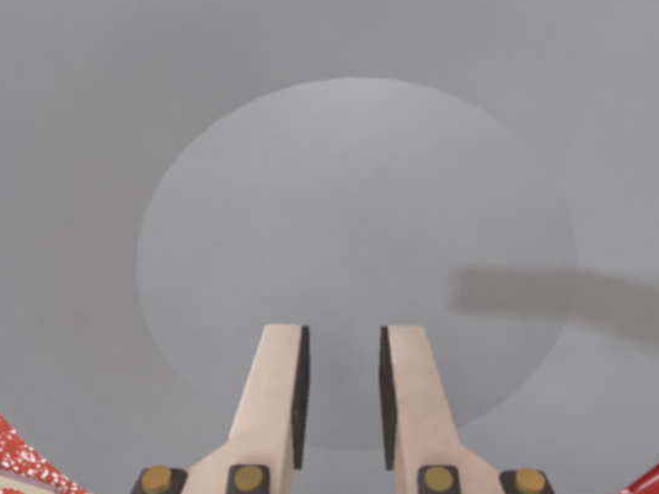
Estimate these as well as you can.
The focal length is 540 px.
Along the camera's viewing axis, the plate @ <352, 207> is 6.2 in out.
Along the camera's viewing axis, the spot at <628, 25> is 4.8 in out.
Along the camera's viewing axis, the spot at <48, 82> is 5.2 in out.
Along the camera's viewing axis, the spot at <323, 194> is 6.1 in out.
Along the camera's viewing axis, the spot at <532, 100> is 5.4 in out.
